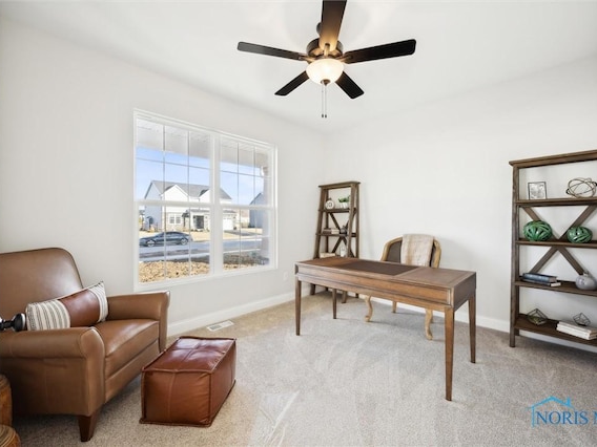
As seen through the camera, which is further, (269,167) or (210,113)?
(269,167)

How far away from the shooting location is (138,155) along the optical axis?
9.51ft

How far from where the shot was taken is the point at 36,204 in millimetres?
2298

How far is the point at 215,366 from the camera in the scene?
5.77ft

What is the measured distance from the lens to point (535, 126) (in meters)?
2.80

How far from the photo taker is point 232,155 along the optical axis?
3.66 m

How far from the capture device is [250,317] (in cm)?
349

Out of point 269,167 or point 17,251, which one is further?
point 269,167

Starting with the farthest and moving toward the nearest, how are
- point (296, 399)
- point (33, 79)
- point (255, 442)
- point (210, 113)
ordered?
point (210, 113)
point (33, 79)
point (296, 399)
point (255, 442)

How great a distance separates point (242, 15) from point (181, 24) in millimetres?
507

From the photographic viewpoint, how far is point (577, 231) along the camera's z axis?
7.79 ft

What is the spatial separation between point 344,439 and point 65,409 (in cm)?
154

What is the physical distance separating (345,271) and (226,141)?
7.34ft

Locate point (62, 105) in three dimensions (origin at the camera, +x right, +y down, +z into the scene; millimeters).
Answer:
(-1955, -981, 2416)

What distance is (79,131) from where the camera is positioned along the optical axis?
250cm

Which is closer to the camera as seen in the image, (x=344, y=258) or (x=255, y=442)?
(x=255, y=442)

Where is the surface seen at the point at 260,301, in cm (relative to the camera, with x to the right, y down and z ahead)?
(-51, 105, 382)

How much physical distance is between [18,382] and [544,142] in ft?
14.7

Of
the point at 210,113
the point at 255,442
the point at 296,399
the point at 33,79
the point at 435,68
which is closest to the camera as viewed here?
the point at 255,442

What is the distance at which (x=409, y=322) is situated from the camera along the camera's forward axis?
327 cm

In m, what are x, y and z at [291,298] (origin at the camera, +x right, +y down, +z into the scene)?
(-0.09, 1.11, 4.18)

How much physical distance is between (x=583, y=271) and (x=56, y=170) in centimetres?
465

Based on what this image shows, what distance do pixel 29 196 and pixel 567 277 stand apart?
4.69 m
